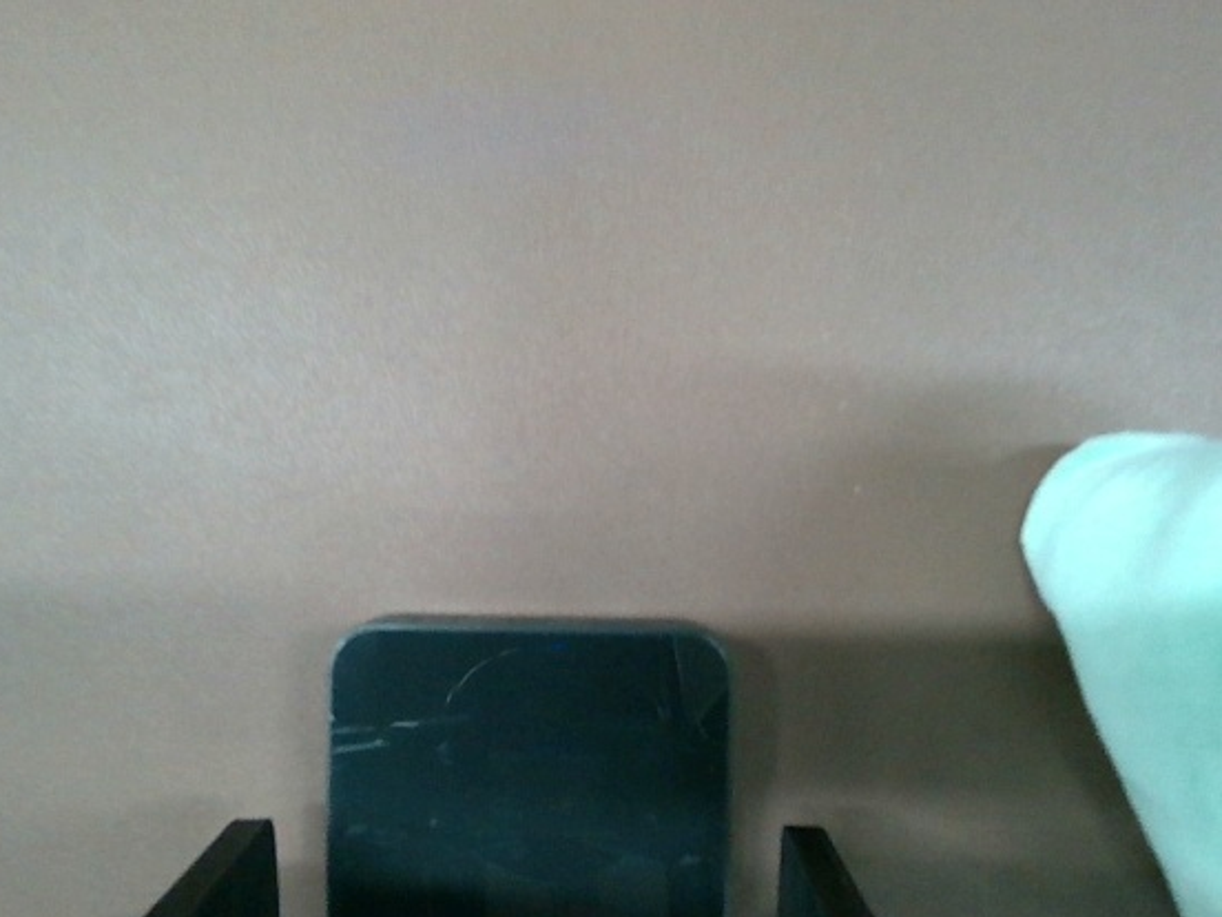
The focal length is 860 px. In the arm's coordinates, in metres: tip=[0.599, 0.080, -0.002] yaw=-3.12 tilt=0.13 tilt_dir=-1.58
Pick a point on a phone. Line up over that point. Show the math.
Phone: at (530, 831)
Where the gripper would land: (535, 847)
Offset right in the picture ≈ 0.000 m
Offset up in the picture ≈ 0.007 m
Picture right, in the arm's axes = (cos(yaw), sin(yaw)) = (cos(-3.12), sin(-3.12)) = (-1.000, -0.022)
Picture up, in the arm's axes = (-sin(yaw), cos(yaw)) = (0.022, -1.000)
Move = offset right × picture right + offset up × picture up = 0.000 × (-1.000, -0.022) + 0.007 × (0.022, -1.000) = (0.000, -0.007) m
New position = tip + move = (0.599, 0.080) + (0.000, -0.007) = (0.599, 0.073) m
Distance to move = √(0.000² + (-0.007)²) = 0.007 m
Lined up already (within 0.02 m)? 0.007 < 0.02, so yes
